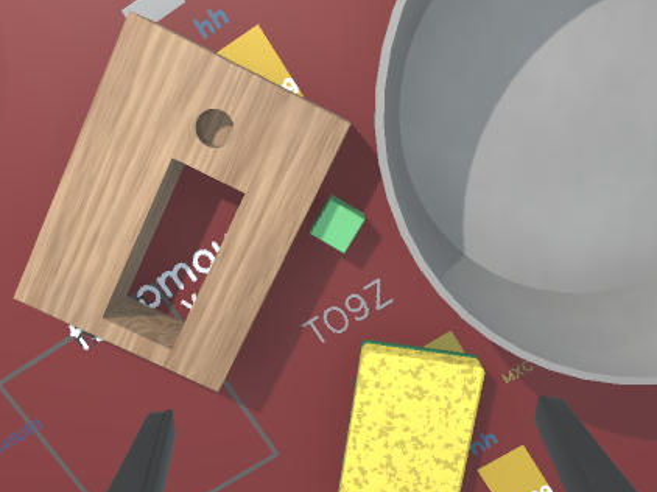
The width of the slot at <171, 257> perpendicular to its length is 0.041 m.
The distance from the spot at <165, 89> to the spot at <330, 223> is 0.111 m.
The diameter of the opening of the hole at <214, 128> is 0.020 m.
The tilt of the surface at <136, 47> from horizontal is 0 deg.
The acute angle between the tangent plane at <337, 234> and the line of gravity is 90 deg.
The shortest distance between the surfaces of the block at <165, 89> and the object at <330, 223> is 0.007 m.
